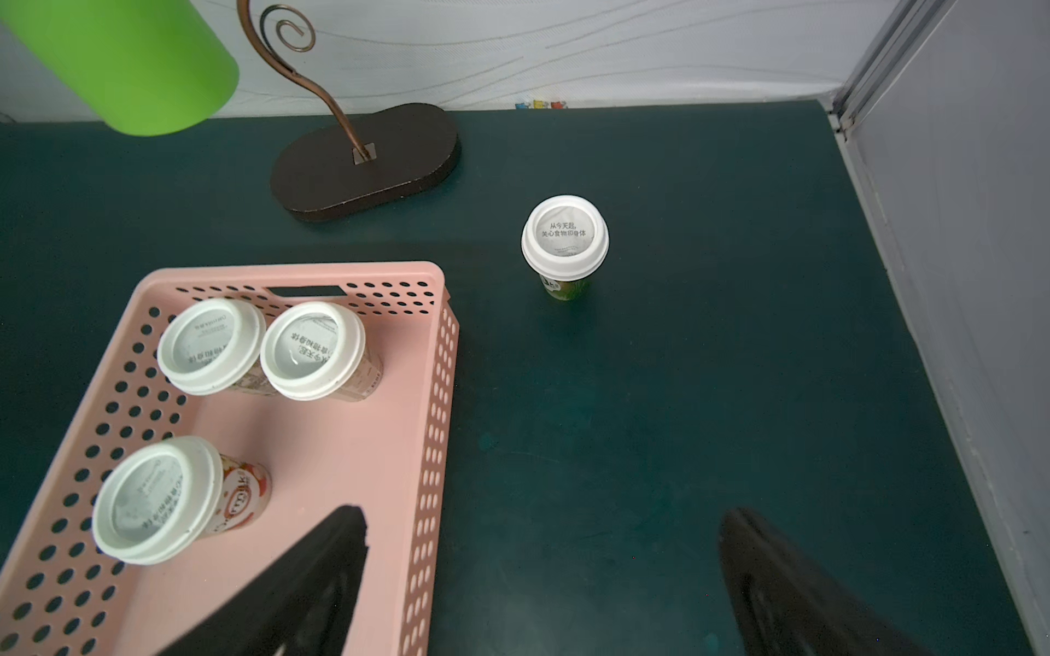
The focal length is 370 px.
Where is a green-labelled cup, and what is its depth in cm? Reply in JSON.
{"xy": [566, 236], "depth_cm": 30.7}
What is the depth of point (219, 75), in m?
0.236
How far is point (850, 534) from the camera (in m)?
0.279
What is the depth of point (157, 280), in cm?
29.8
